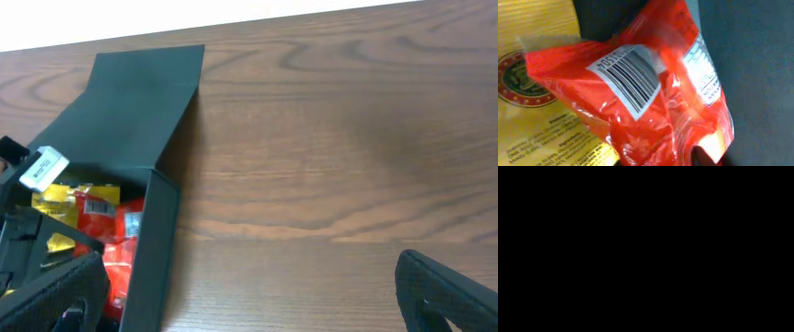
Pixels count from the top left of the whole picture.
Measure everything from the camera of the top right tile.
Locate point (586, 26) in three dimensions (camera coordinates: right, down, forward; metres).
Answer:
(-0.031, -0.030, 0.110)

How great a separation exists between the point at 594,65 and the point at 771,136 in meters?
0.106

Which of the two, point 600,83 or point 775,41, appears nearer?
point 600,83

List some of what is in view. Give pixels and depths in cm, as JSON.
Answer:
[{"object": "yellow packet", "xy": [516, 97], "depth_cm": 8.3}, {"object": "red packet", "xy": [649, 97], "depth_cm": 7.6}]

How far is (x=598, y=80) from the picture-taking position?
0.070m

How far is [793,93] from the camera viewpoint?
0.090 m

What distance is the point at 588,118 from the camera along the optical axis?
0.243 ft

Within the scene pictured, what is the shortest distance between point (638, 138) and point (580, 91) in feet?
0.086

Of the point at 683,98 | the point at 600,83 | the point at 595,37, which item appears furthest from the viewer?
the point at 595,37

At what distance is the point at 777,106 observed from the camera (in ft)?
0.329

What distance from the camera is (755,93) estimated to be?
11.2cm

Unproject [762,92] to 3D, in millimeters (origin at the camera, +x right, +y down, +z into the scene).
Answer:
(66, 5, 107)

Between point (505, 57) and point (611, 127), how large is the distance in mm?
51

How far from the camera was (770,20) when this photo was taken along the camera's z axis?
90mm

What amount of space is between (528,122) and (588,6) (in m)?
0.064

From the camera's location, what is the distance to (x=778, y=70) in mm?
93

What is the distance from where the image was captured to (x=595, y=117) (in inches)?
2.85

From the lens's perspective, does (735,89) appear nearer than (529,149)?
No
